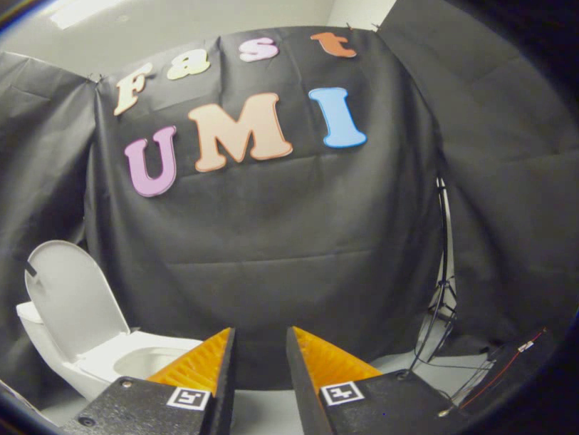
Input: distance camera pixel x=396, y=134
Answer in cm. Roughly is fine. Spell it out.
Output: Seventy-eight centimetres
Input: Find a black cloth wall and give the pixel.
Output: x=264, y=249
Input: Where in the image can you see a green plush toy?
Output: No green plush toy in this image
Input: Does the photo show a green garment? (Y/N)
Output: N
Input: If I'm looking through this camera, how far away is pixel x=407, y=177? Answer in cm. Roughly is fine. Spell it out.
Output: Seventy-nine centimetres
